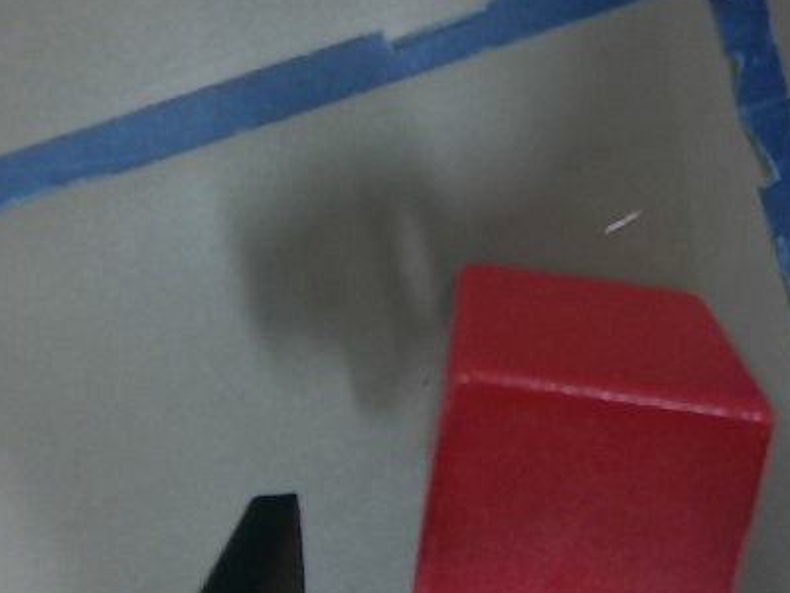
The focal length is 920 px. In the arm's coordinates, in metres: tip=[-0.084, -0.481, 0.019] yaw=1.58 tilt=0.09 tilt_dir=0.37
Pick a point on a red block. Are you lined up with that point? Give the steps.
Red block: at (589, 475)
Spot straight below the gripper: (574, 510)
Offset right in the picture ≈ 0.000 m
Offset up in the picture ≈ 0.019 m
Picture right, in the arm's axes = (cos(yaw), sin(yaw)) = (cos(1.58), sin(1.58)) = (-0.009, 1.000)
Picture up, in the arm's axes = (-sin(yaw), cos(yaw)) = (-1.000, -0.009)
Move = offset right × picture right + offset up × picture up = 0.000 × (-0.009, 1.000) + 0.019 × (-1.000, -0.009) = (-0.019, 0.000) m
Goal = tip + move = (-0.084, -0.481) + (-0.019, 0.000) = (-0.103, -0.481) m
Distance to move = √((-0.019)² + 0.000²) = 0.019 m
Lined up (within 0.02 m)? 0.019 < 0.02, so yes
